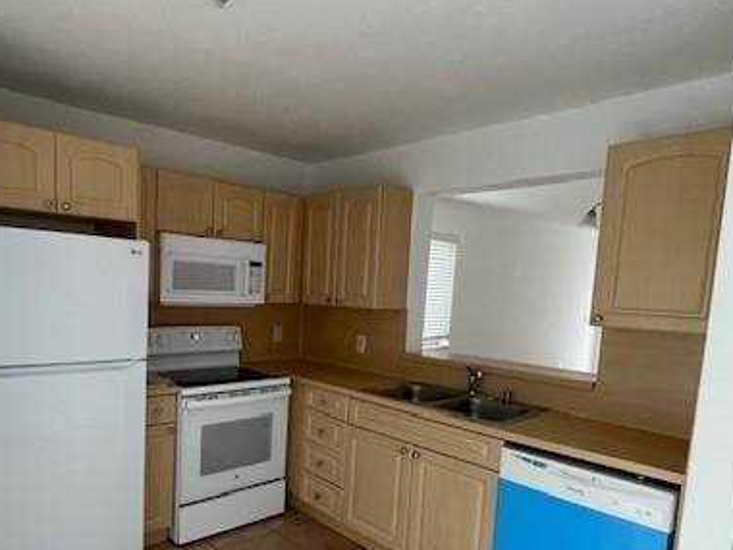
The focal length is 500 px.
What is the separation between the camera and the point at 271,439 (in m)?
3.01

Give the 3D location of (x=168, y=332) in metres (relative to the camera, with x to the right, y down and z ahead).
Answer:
(-1.27, 0.37, 3.00)

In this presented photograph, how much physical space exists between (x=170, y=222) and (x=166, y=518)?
67.3 inches

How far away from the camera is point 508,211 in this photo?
5785mm

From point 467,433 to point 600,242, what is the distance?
1.01 meters

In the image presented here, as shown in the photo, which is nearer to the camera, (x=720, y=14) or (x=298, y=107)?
(x=720, y=14)

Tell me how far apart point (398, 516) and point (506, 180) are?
6.52 ft

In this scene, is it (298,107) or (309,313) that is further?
(309,313)

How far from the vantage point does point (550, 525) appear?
2090 mm

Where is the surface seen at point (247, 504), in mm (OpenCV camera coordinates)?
(-737, 1419, 2865)

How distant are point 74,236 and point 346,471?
6.43 ft

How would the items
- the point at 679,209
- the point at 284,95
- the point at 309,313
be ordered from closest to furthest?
the point at 679,209 → the point at 284,95 → the point at 309,313

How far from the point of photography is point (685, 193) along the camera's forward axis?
87.0 inches

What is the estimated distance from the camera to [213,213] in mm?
3083

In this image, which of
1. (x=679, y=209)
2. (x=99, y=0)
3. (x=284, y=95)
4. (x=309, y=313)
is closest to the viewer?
(x=99, y=0)

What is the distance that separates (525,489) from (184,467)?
67.8 inches

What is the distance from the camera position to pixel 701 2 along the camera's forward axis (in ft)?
6.38

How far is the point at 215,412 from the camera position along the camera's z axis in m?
2.69

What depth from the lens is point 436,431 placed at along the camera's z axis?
2.51 m

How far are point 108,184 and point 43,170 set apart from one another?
0.97 feet

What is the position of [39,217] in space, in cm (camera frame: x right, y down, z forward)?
(-178, -31, 252)

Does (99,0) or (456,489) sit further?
(456,489)

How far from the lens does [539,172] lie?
3.03 meters
